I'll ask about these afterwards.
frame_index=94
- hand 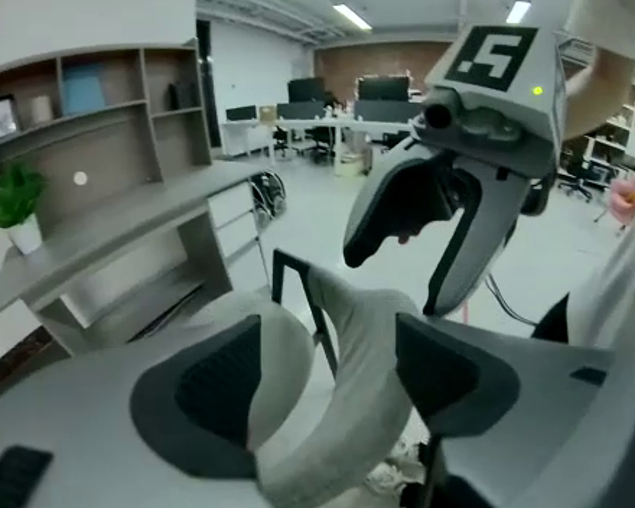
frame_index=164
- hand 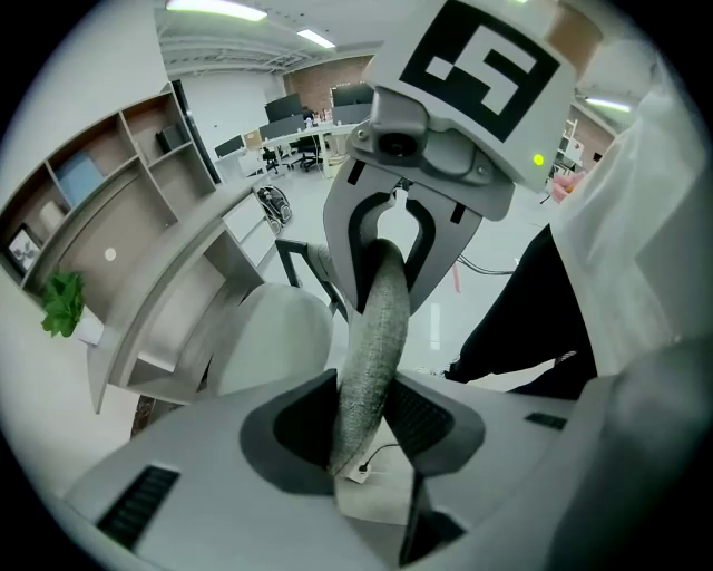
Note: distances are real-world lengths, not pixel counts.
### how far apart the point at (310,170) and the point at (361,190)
361 cm

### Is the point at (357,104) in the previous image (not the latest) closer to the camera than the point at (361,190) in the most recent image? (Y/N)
N

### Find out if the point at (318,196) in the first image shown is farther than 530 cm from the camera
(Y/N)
N

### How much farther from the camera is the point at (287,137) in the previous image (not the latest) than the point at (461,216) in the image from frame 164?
326 cm

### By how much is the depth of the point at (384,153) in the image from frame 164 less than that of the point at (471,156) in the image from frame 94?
5 cm

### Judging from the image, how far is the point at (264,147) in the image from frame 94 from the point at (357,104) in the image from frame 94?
274 cm

